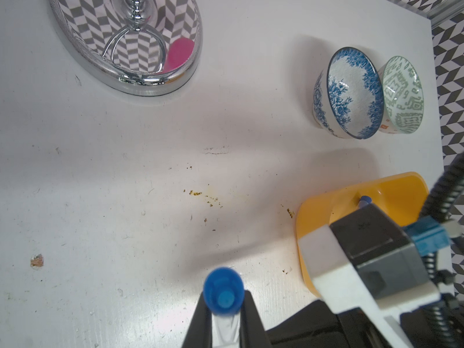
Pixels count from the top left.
Of the blue cap near [223, 285] and the blue-patterned bowl near [349, 108], which is smaller once you account for perspective?
Answer:
blue cap
The blue cap near [223, 285] stays put; if you carried the yellow tray near [397, 193] there, would you move it right or left across the image?
Answer:
left
To get the blue cap near [223, 285] over to the blue-patterned bowl near [349, 108], would it have to go right or left in the image?
Answer:
right
To reach the yellow tray near [397, 193], which is stationary, would the blue cap near [223, 285] move closer to the camera or farther from the camera?
Answer:
farther
For moving the blue-patterned bowl near [349, 108] to the blue cap near [223, 285], state the direction in the image: up or down.
Answer:
down
Depth from the camera, the blue-patterned bowl near [349, 108] as reference: is the blue cap near [223, 285] farther or closer?
Answer:
closer
The blue cap near [223, 285] is the goal: which vertical direction on screen gets the yellow tray near [397, 193] there?
Answer:
down
